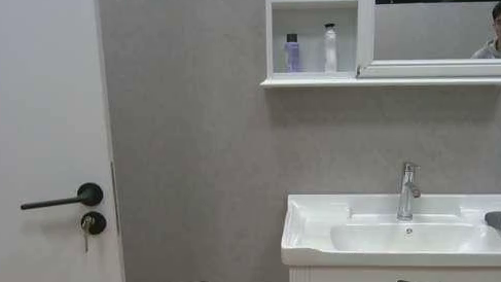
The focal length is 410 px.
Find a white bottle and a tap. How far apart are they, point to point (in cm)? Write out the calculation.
White bottle: pixel (329, 35), depth ≈ 126.1 cm
Tap: pixel (409, 190), depth ≈ 133.3 cm
Offset in the image plane ≈ 55.5 cm
Depth offset = 133.3 − 126.1 = 7.2 cm
Total distance = √(offset in the image plane² + depth offset²) = √(55.5² + 7.2²) = 56.0 cm
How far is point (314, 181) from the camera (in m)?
1.429
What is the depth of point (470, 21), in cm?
121.5
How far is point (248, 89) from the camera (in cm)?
137.1
